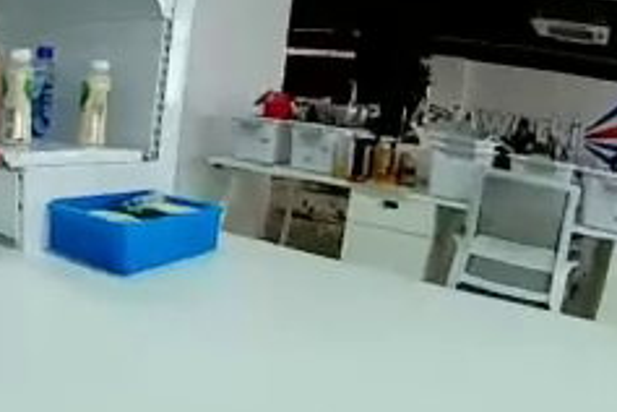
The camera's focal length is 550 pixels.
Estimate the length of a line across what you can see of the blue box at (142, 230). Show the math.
Real span ≈ 30.9 cm
Edges: (51, 241), (220, 222)
Apparent span = √((220 - 51)² + (241 - 222)²) = 170 px
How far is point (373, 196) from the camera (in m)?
2.35
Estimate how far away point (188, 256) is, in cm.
97.5
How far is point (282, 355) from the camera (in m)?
0.63
